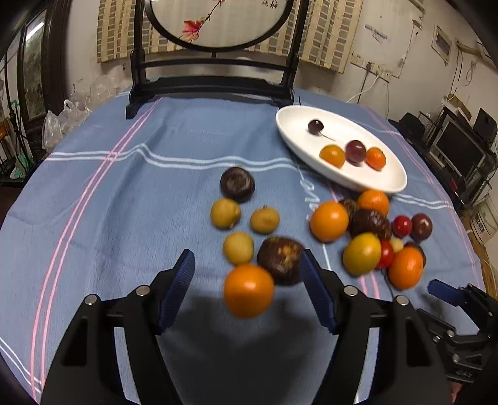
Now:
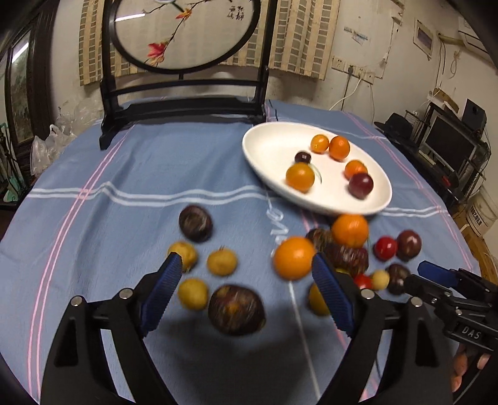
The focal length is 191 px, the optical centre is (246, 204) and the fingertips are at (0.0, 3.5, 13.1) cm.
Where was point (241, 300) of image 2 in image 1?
[293, 245]
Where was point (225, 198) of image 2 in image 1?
[261, 167]
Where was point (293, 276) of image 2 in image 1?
[328, 237]
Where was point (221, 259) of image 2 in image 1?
[267, 215]
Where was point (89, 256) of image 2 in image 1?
[122, 212]
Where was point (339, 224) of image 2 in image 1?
[364, 197]
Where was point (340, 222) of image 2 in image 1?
[366, 195]
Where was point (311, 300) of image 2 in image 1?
[345, 261]
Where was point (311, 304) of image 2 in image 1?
[345, 265]
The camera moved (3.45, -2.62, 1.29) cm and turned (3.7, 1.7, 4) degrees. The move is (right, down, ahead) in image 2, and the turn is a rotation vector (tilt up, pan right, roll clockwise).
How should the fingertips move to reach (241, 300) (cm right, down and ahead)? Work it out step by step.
In image 1: (293, 245)
Lens distortion: small
Without the rotation = (293, 245) rotated by (-3.7, -1.7, -4) degrees = (291, 255)
Shift in x = 291 - 241 = 50 px
Pixels from centre = 291 - 246 = 45 px
Depth = (focal length * move right - pixels from centre * move ahead) / shift = (191 * 3.45 - 45 * 1.29) / 50 = (658.95 - 58.05) / 50 = 600.9 / 50 = 12.0 cm
Right of the camera: about -0.4 cm
Down from the camera: about 6.6 cm
Offset = (right, down, depth) - fingertips = (-0.4, 6.6, 12.0) - (0.0, 3.5, 13.1) = (-0.4, 3.1, -1.1) cm
Is that point where the fingertips would close? no
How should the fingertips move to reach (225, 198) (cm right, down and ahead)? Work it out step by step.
In image 1: (261, 167)
Lens distortion: small
Without the rotation = (261, 167) rotated by (-3.7, -1.7, -4) degrees = (253, 179)
Shift in x = 253 - 225 = 28 px
Pixels from centre = 253 - 246 = 7 px
Depth = (focal length * move right - pixels from centre * move ahead) / shift = (191 * 3.45 - 7 * 1.29) / 28 = (658.95 - 9.03) / 28 = 649.92 / 28 = 23.2 cm
Right of the camera = (x - centre x) * depth / focal length = (225 - 246) * 23.2 / 191 = -2.6 cm
Down from the camera = (y - centre y) * depth / focal length = (198 - 204) * 23.2 / 191 = -0.7 cm
Offset = (right, down, depth) - fingertips = (-2.6, -0.7, 23.2) - (0.0, 3.5, 13.1) = (-2.6, -4.2, 10.1) cm
Is that point where the fingertips would close? no
